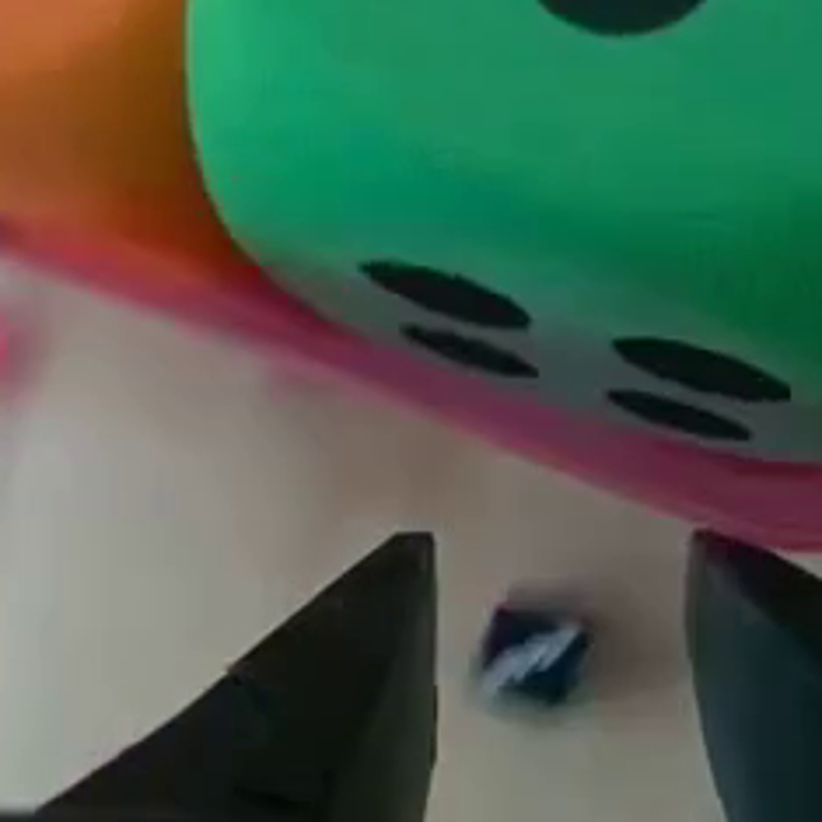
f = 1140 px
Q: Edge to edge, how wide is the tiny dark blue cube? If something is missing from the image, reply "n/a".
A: It measures about 1.5 cm.
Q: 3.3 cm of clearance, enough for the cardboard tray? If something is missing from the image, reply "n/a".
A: n/a
